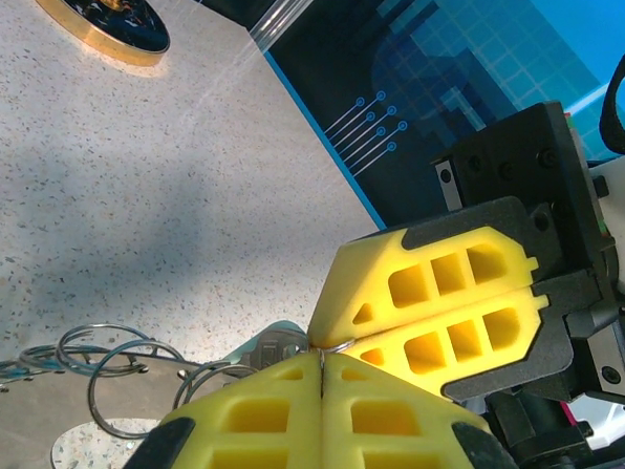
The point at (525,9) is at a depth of 25.5 in.
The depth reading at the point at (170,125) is 17.1 in.
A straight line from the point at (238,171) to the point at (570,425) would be 16.7 in long.
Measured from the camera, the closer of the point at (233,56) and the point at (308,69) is the point at (233,56).
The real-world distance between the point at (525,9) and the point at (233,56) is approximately 19.1 in.
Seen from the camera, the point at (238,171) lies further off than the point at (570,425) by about 4.6 in.
